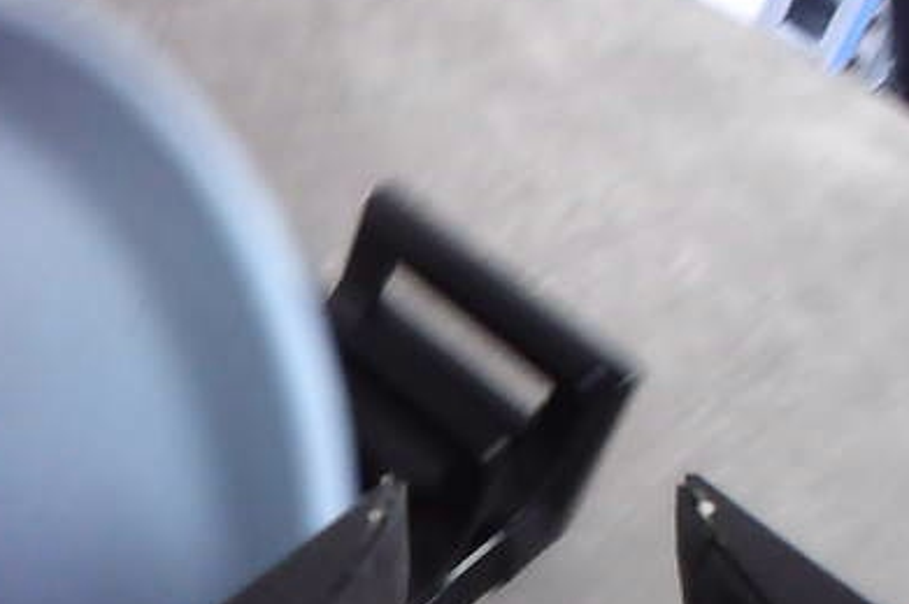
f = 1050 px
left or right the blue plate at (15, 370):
left
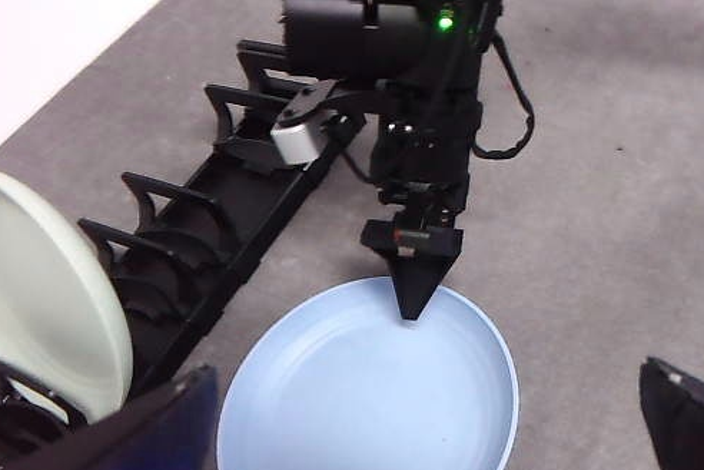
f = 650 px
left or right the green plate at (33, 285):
left
